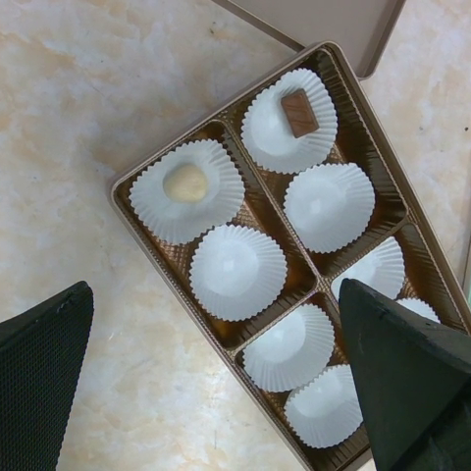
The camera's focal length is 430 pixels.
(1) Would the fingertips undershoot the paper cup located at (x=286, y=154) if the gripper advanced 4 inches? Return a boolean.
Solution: True
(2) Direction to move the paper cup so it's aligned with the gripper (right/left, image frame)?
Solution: Left
